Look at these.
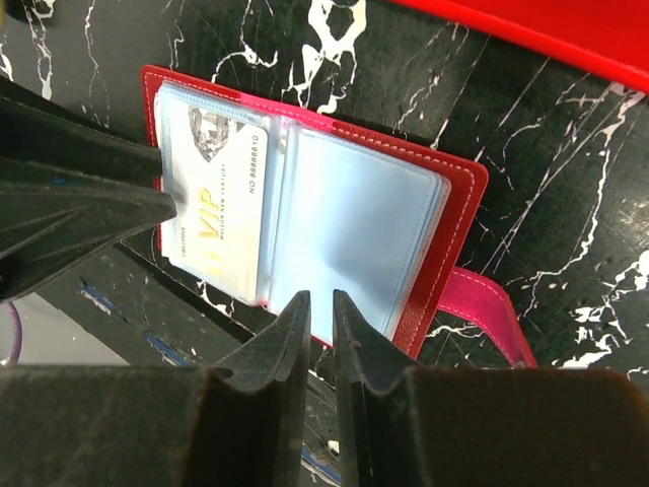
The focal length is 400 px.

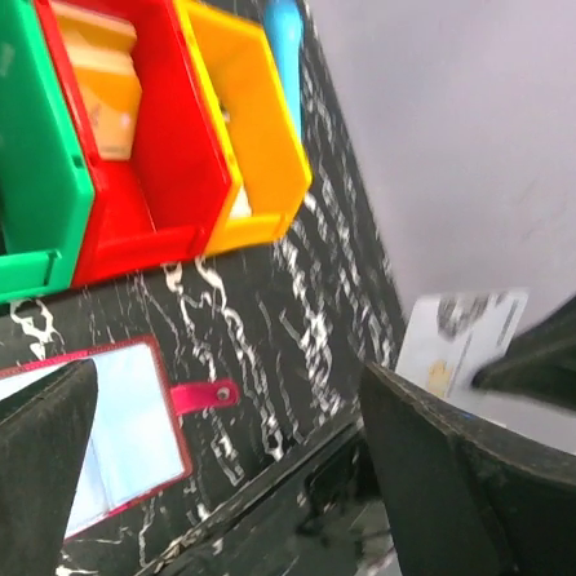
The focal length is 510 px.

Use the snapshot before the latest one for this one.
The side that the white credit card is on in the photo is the left.
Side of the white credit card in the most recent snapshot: right.
